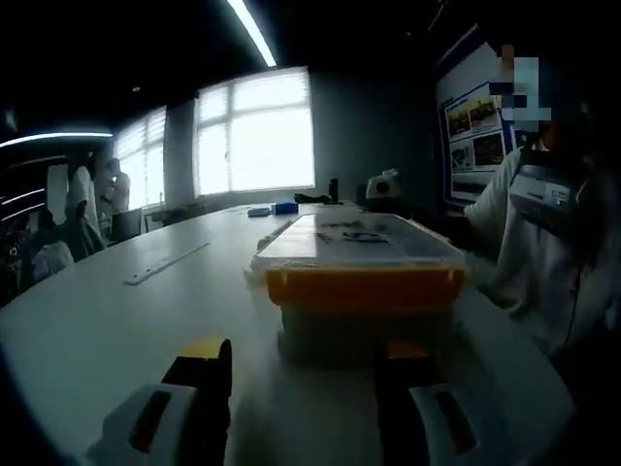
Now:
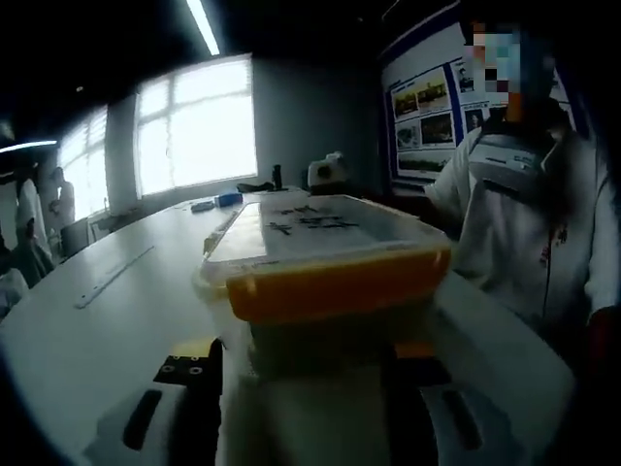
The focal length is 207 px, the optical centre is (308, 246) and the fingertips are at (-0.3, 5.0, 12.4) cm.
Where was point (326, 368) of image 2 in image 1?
[348, 361]
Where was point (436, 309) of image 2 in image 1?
[454, 323]
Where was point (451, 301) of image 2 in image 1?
[471, 318]
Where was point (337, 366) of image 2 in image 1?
[358, 360]
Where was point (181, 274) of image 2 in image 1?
[234, 269]
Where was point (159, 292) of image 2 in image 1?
[211, 282]
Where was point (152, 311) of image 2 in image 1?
[202, 296]
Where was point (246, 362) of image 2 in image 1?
[278, 346]
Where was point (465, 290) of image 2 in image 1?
[485, 309]
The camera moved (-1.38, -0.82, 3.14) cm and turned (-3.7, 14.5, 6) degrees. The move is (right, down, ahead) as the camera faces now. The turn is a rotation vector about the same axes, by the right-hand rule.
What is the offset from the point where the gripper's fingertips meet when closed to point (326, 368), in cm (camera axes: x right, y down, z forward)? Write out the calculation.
In image 1: (348, 361)
Lens distortion: too large to triangulate
Depth: about 13.0 cm
Right of the camera: about 1.3 cm
Down from the camera: about 8.8 cm
From the fingertips = (right, down, depth) - fingertips = (1.3, 8.8, 13.0) - (-0.3, 5.0, 12.4) = (1.6, 3.8, 0.6) cm
Between the fingers? no
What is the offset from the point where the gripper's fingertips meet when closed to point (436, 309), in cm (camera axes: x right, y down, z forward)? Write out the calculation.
In image 1: (454, 323)
Lens distortion: too large to triangulate
Depth: about 17.4 cm
Right of the camera: about 13.1 cm
Down from the camera: about 6.4 cm
From the fingertips = (right, down, depth) - fingertips = (13.1, 6.4, 17.4) - (-0.3, 5.0, 12.4) = (13.4, 1.4, 5.0) cm
Between the fingers? no
